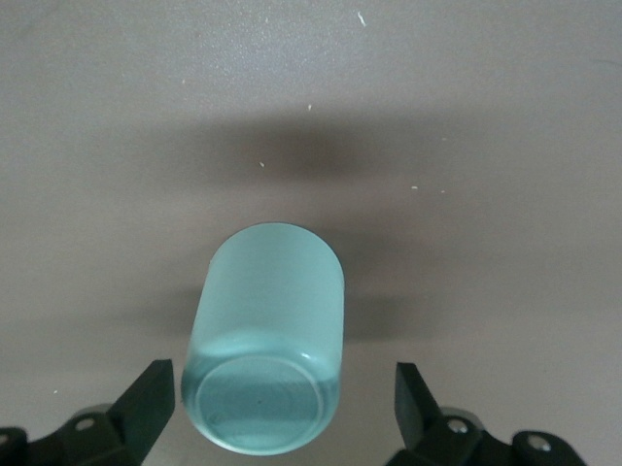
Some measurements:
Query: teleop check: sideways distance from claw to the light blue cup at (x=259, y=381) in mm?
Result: 8 millimeters left
